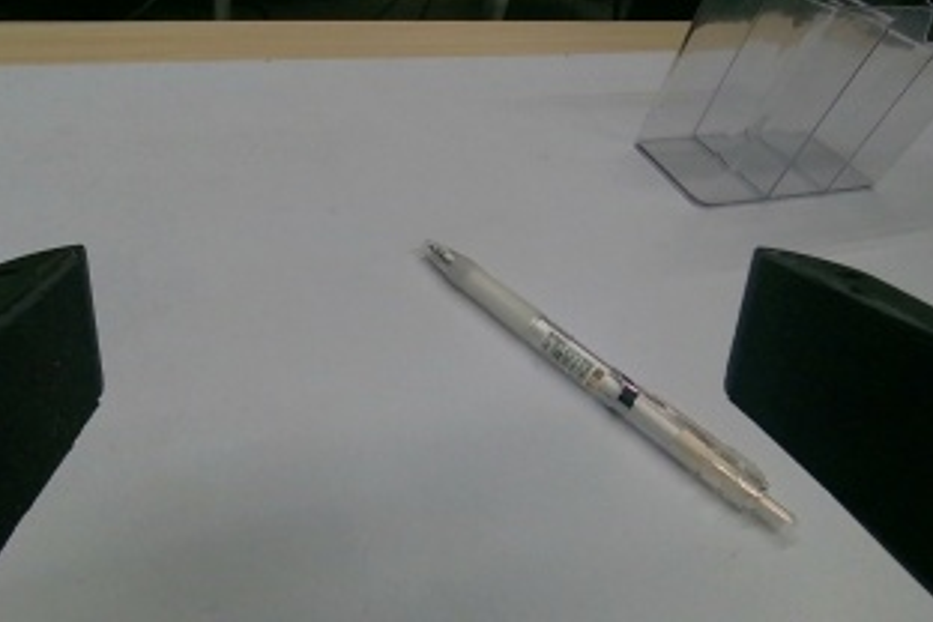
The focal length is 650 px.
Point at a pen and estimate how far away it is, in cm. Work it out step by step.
Pixel: (716, 465)
Opposite edges: (426, 246), (792, 521)
Size in pixels = √((792 − 426)² + (521 − 246)²) = 458 px
Real size ≈ 15.0 cm
Distance from the camera = focal length × real size ÷ size in pixels = 650 × 15.0 ÷ 458 = 21.3 cm
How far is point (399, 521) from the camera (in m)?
0.182
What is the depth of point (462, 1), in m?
2.071
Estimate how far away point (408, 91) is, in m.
0.363
